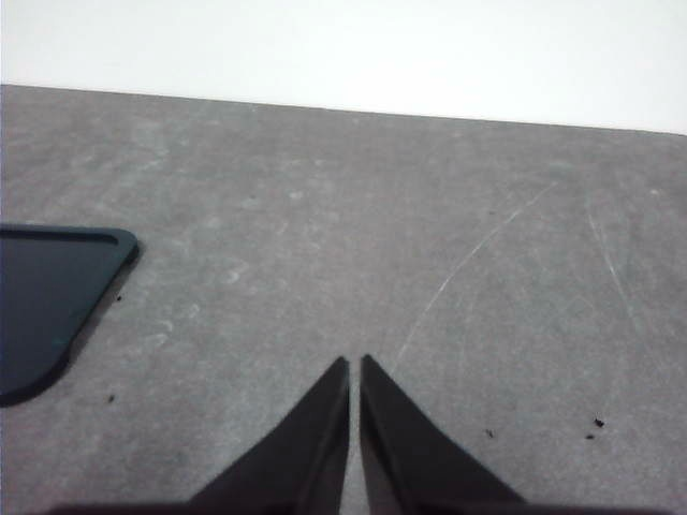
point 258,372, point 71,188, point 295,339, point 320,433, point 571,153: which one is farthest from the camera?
point 571,153

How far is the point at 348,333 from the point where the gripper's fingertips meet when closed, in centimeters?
18.5

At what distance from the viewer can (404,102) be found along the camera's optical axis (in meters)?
0.68

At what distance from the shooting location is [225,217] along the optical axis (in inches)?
16.42

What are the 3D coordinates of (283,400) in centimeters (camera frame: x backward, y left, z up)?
(-26.0, 3.7, -7.8)

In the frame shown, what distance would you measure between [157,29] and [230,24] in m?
0.10

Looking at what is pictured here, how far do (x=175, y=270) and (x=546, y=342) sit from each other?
0.849ft

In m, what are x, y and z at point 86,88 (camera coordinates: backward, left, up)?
(-0.671, 0.366, 0.232)

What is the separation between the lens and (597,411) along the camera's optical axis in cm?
27.0

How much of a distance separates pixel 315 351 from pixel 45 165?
36.0 centimetres

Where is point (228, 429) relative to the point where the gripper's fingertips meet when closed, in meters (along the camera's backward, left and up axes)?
(-0.119, 0.063, -0.057)

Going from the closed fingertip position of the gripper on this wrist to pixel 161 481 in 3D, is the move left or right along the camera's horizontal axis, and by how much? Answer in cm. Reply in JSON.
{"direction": "left", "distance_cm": 8.6}

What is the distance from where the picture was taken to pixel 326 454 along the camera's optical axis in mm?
84

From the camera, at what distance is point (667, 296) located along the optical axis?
14.45 inches

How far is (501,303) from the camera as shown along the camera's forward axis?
1.132 ft

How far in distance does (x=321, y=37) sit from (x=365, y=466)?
0.62 metres

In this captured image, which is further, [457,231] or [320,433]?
[457,231]

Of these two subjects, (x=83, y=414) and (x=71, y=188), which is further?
(x=71, y=188)

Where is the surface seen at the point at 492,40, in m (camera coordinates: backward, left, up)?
(-0.630, -0.181, 0.280)

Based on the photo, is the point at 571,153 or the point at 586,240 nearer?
the point at 586,240

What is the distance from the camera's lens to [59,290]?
0.32 m

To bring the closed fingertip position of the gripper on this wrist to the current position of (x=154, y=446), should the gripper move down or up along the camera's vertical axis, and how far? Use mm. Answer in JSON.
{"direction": "down", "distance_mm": 61}

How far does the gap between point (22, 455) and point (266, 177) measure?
32.2 centimetres

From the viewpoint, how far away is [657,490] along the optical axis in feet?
0.76

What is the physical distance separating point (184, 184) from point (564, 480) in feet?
1.28

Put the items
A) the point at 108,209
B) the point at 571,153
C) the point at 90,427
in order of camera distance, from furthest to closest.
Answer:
the point at 571,153 > the point at 108,209 > the point at 90,427

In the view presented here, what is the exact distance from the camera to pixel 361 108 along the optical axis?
68.2cm
